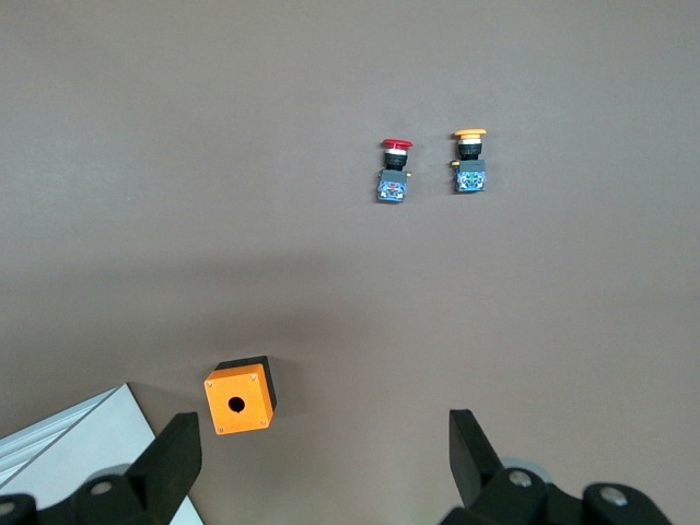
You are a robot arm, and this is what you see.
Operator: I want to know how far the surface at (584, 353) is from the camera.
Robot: approximately 600 mm
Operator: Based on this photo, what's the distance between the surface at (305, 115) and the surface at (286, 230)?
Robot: approximately 153 mm
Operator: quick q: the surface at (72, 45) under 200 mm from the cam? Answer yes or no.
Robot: no
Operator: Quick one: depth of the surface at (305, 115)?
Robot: approximately 550 mm
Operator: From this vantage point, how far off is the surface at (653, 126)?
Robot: approximately 548 mm
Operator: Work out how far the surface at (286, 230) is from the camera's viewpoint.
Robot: approximately 575 mm
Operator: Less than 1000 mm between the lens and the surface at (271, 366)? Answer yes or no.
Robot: yes
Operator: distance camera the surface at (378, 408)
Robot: approximately 616 mm
